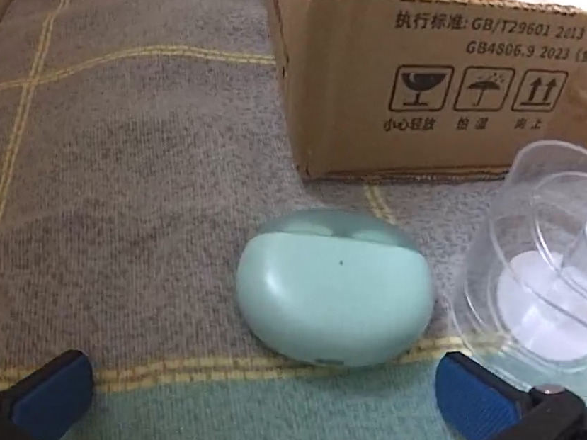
Question: How wide is the smooth green case at (333, 298) from the gripper's point of view? [m] A rough figure will do. Reply in plain English.
Answer: Measured across, the smooth green case at (333, 298) comes to 0.06 m.

